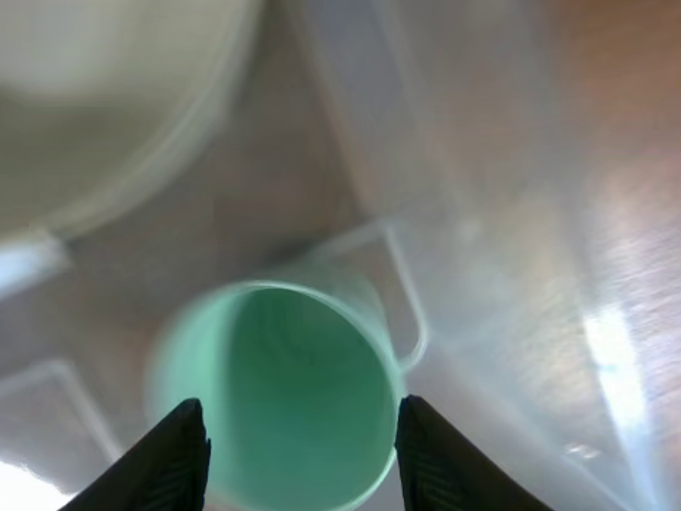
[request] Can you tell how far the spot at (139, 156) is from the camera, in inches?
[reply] 5.3in.
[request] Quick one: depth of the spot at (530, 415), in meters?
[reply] 0.259m.
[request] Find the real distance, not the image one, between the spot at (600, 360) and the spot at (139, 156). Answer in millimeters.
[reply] 246mm.
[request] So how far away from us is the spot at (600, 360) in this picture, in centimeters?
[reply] 25.6cm.
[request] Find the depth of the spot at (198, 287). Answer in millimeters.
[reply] 220mm.
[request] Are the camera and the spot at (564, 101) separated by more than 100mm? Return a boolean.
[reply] True
